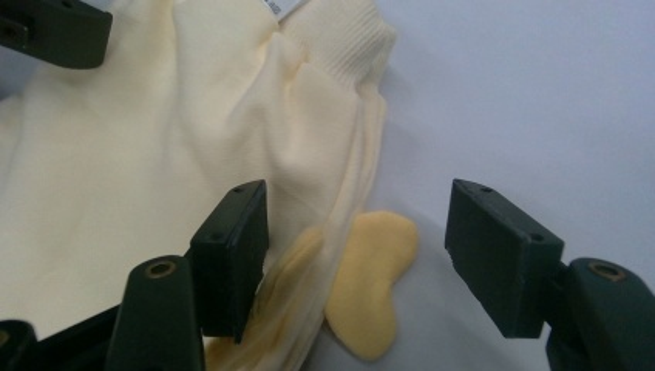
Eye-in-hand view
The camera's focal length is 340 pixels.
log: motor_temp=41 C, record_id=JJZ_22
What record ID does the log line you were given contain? JJZ_22
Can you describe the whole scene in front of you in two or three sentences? A cream-coloured piece of clothing with a ribbed edge lies rumpled on a plain pale surface. A rounded, yellowish shape with a narrow middle sticks out beside it. Dark gripper fingers reach in from the left and right.
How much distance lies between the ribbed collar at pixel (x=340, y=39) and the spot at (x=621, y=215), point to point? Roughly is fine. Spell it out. Five inches.
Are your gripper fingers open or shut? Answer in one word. Open
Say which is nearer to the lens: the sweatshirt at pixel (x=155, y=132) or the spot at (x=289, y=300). The spot at (x=289, y=300).
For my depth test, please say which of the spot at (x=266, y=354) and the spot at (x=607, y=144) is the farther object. The spot at (x=607, y=144).
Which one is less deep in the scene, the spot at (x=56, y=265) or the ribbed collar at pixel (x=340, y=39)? The ribbed collar at pixel (x=340, y=39).
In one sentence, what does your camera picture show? It shows dark gripper fingers over a cream garment and a yellowish, peanut-shaped piece on a pale surface.
